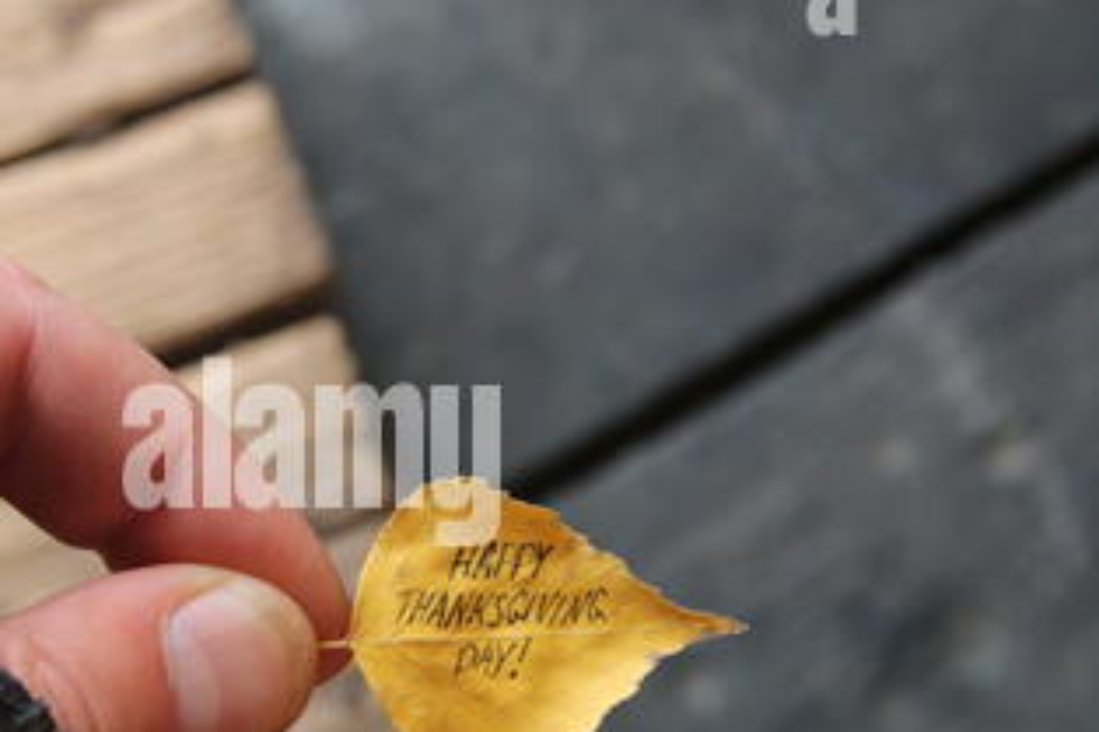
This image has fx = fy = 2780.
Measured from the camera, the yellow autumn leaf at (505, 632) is 32 cm away.
